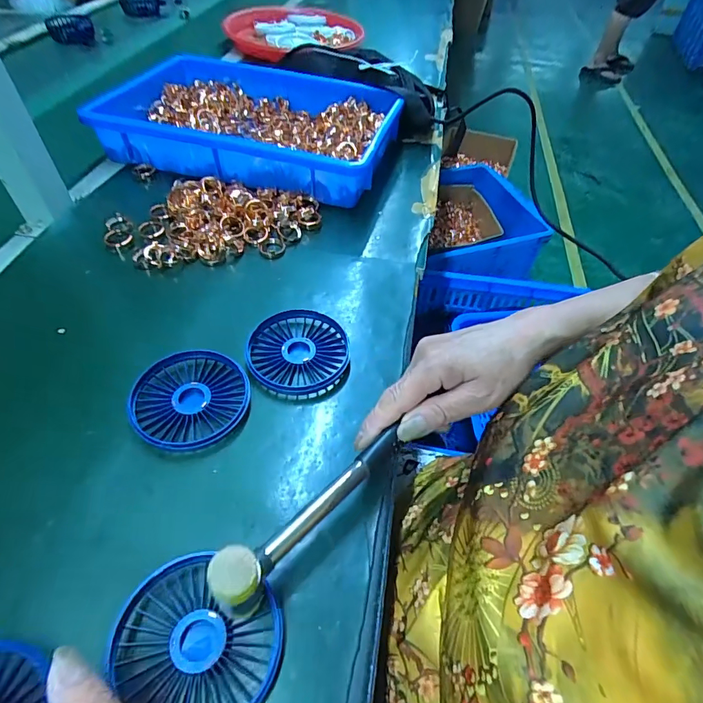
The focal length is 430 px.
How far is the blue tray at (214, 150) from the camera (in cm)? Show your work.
Edge pixels: (87, 103), (380, 162)
True span ≈ 39.2 cm
Span in pixels = √((380 − 87)² + (162 − 103)²) = 299 px
Distance from the camera = focal length × true span ÷ span in pixels = 430 × 39.2 ÷ 299 = 56.4 cm
